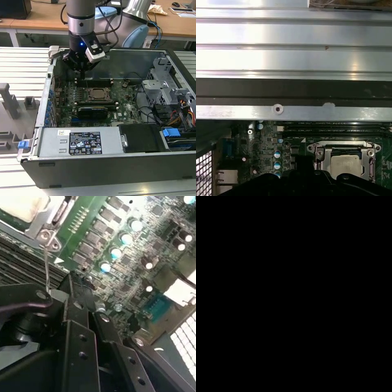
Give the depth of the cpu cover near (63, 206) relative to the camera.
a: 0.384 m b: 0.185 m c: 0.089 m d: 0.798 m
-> b: 0.185 m
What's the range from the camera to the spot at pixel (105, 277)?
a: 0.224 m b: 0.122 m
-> a: 0.224 m
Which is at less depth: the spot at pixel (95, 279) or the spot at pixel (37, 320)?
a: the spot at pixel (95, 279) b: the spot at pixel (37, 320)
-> b: the spot at pixel (37, 320)
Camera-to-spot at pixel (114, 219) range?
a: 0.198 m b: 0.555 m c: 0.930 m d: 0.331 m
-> a: 0.198 m
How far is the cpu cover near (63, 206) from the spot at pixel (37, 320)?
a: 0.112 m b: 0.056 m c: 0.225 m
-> a: 0.112 m
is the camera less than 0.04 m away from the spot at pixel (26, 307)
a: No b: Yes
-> a: No
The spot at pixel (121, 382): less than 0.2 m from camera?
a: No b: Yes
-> b: Yes
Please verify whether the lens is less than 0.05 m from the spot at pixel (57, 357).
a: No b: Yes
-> a: No
